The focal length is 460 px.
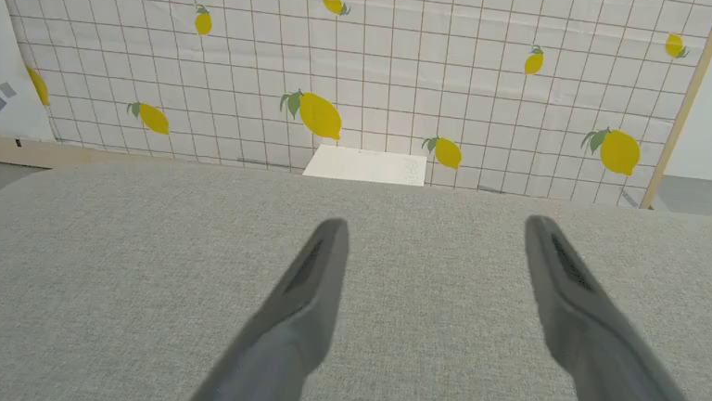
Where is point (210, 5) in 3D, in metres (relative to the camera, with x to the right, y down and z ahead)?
(-0.253, -0.346, 0.833)

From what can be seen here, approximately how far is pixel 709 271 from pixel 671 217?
0.312ft

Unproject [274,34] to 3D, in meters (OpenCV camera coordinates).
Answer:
(-0.144, -0.300, 0.839)

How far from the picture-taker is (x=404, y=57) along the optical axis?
815 millimetres

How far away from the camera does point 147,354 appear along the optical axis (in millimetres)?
241

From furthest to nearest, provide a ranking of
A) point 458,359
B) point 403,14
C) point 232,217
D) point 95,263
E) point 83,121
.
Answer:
1. point 83,121
2. point 403,14
3. point 232,217
4. point 95,263
5. point 458,359

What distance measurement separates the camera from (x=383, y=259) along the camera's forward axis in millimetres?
301

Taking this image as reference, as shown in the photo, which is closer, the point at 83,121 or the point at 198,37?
the point at 198,37

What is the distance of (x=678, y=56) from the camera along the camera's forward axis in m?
0.72

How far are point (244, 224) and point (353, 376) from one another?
15.6 cm

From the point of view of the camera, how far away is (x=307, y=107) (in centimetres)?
90.7

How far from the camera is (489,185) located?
0.91 metres

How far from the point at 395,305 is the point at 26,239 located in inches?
10.08

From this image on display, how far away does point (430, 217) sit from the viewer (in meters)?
0.35

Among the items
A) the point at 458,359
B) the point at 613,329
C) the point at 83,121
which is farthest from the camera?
the point at 83,121

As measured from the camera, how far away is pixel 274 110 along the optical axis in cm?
92.6

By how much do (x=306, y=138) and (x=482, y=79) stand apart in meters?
0.37

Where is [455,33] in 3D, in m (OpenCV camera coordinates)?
(0.174, -0.293, 0.773)

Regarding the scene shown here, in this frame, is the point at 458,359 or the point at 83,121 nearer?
the point at 458,359

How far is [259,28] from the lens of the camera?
2.749ft

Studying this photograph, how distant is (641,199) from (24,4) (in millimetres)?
1249

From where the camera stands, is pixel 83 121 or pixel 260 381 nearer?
pixel 260 381

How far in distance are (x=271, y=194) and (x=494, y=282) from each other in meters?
0.19
